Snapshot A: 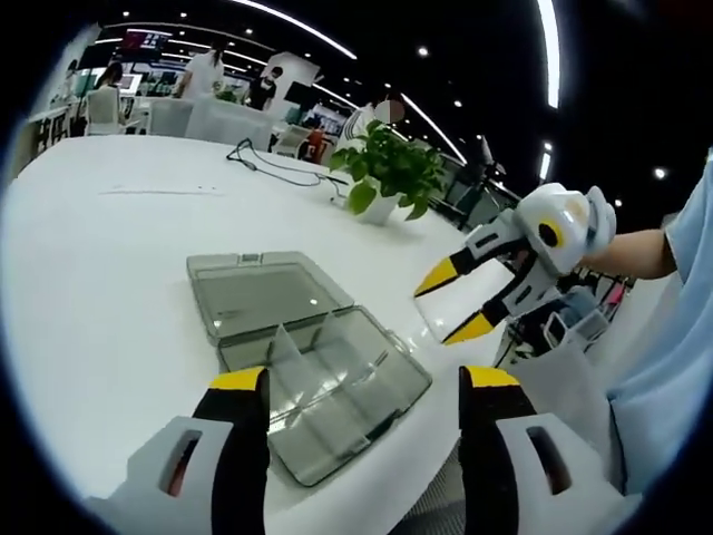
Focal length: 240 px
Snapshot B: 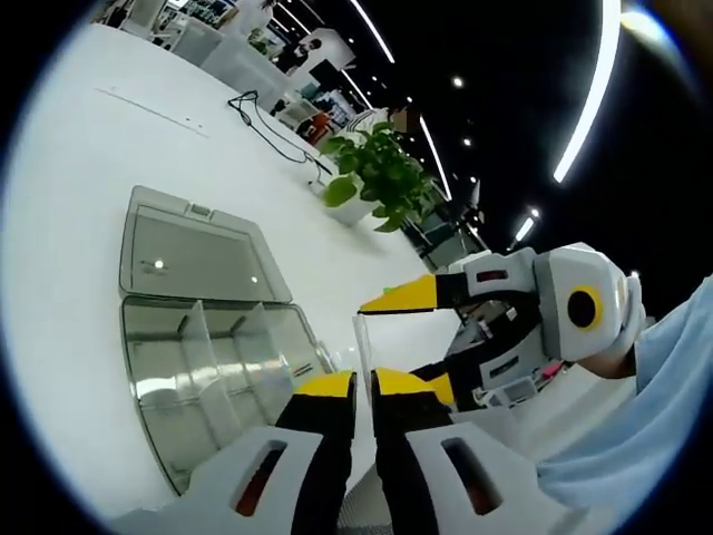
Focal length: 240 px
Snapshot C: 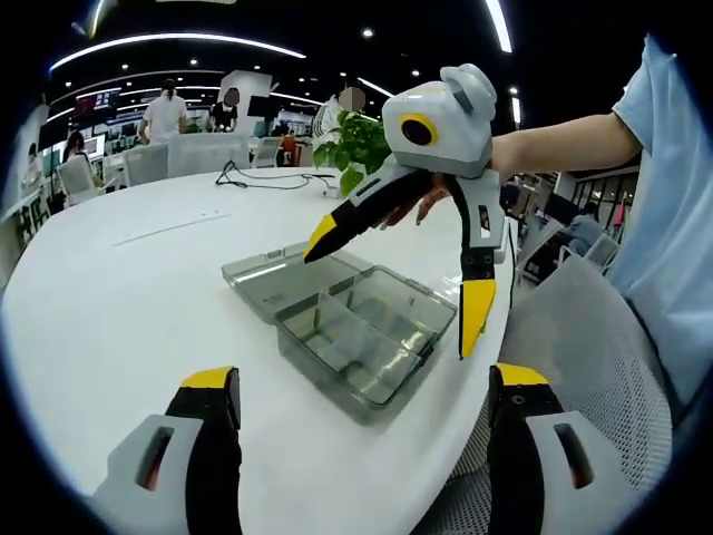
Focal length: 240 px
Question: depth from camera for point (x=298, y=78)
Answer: 379.6 cm or so.

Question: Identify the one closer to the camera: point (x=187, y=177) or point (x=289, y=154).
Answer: The closer one is point (x=187, y=177).

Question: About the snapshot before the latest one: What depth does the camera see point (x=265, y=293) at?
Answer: Roughly 21.3 cm from the viewpoint.

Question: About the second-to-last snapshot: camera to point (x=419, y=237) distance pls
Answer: Estimated at 215.5 cm.

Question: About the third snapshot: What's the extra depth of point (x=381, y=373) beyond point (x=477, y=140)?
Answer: Depth difference is 8.1 cm.

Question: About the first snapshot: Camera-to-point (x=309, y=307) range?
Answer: The depth is 24.2 cm.

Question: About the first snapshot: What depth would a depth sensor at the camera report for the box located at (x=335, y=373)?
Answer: Estimated at 21.5 cm.

